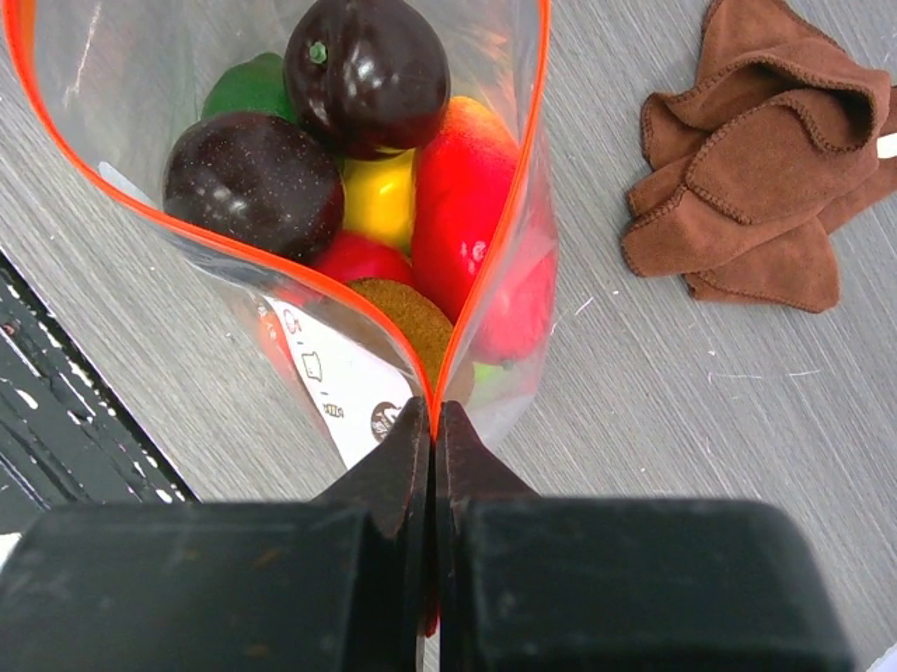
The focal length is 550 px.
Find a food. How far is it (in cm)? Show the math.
Location: (366, 62)
Endpoints: (285, 79), (449, 79)
Span in the image = 449 − 285 = 164 px
Physical span ≈ 6.3 cm
Depth = focal length × physical span / span in the image = 550 × 6.3 / 164 = 21.1 cm
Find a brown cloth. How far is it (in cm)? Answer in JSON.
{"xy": [761, 154], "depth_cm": 33.2}
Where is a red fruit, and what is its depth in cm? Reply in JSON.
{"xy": [353, 258], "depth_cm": 22.4}
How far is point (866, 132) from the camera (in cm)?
31.3
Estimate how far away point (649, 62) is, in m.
0.369
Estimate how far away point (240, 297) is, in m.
0.318
